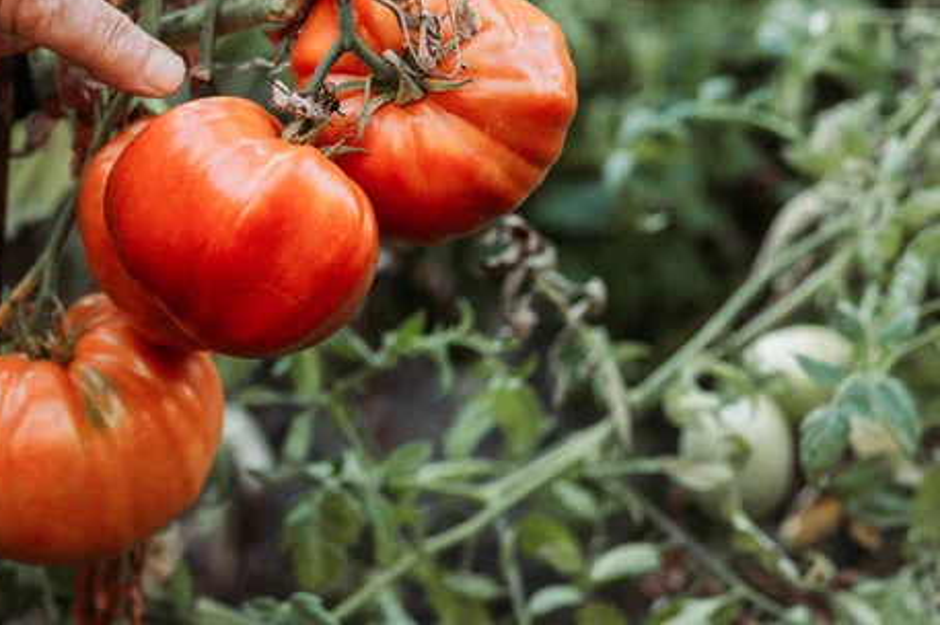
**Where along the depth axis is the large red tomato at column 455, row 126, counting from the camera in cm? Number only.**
71.8

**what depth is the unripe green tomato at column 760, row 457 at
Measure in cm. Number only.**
113.4

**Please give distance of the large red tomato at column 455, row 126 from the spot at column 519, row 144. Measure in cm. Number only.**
2.4

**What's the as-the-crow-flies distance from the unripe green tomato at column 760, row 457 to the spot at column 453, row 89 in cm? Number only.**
49.0

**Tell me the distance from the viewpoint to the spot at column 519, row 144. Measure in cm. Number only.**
72.5

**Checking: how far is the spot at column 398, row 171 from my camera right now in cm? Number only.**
71.6

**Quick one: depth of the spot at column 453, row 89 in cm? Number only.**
71.8

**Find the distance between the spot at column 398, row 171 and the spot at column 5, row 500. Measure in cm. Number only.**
19.2

